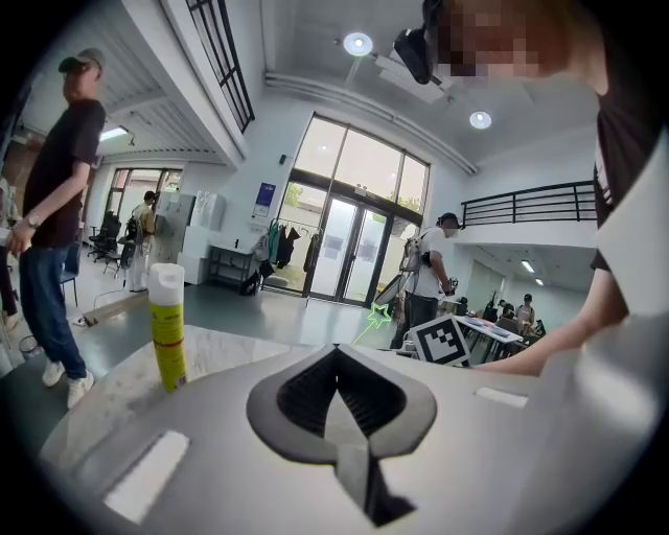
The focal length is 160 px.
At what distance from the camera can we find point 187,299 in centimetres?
173.1

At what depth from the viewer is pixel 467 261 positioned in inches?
156.10

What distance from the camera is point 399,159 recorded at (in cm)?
354.8

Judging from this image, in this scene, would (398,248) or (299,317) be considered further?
(398,248)

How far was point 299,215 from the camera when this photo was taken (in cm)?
320.3

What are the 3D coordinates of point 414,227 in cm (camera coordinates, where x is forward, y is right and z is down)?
(382.2, 215.1, -104.2)

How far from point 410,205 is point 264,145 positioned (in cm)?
369.4

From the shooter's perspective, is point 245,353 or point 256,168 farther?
point 256,168

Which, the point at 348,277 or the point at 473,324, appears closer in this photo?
the point at 473,324

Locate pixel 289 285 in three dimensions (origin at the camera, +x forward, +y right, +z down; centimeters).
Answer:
(333.3, -94.6, 41.4)

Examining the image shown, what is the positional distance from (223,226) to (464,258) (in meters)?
6.229

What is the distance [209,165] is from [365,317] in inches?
178.27

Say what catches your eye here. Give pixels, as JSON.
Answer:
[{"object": "bottle", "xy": [166, 326]}, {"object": "star", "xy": [383, 312]}]

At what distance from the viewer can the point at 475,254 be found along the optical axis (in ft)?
13.211

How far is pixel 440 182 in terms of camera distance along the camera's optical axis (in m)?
3.490

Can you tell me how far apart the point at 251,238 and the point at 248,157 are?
1.702 metres

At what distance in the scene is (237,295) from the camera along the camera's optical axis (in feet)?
8.149

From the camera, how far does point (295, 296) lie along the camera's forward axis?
10.855 feet
